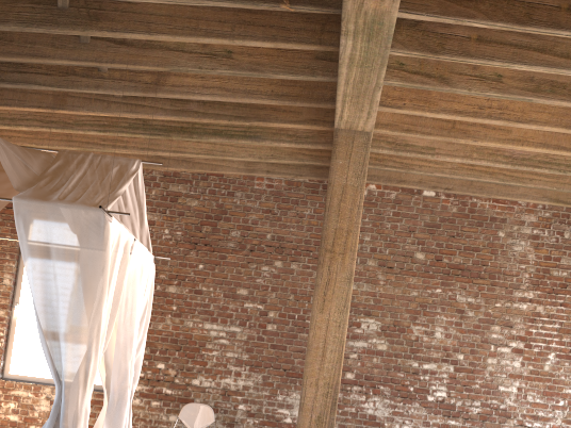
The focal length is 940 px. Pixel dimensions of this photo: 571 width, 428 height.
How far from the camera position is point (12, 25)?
6.61 m

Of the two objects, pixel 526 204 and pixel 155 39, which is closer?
pixel 155 39

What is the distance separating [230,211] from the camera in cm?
997

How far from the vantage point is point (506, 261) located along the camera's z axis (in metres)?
9.76

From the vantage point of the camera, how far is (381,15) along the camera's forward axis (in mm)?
5328

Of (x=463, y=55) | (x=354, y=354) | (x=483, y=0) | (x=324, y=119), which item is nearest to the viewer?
(x=483, y=0)

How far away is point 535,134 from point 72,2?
3923 mm

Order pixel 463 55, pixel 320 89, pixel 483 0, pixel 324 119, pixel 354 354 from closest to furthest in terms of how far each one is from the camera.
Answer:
pixel 483 0 < pixel 463 55 < pixel 320 89 < pixel 324 119 < pixel 354 354

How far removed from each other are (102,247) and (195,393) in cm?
364

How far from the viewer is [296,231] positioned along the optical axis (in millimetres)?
9904

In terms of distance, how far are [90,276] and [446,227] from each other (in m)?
4.65

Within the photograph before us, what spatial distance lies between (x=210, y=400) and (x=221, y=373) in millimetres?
307

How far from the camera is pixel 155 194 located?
32.9ft

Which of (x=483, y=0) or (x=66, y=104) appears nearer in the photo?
(x=483, y=0)

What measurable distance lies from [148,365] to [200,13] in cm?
429

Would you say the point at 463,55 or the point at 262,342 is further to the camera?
the point at 262,342

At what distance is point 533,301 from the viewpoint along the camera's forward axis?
9664 mm

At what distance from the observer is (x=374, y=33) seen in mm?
5575

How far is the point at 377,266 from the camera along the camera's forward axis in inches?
386

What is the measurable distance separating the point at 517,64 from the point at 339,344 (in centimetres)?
233

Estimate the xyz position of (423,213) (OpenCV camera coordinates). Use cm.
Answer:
(143, 0, 990)

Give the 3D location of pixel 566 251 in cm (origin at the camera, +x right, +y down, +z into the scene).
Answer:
(291, 39, 976)

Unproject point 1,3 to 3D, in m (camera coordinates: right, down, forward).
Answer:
(-1.90, -1.38, 6.64)
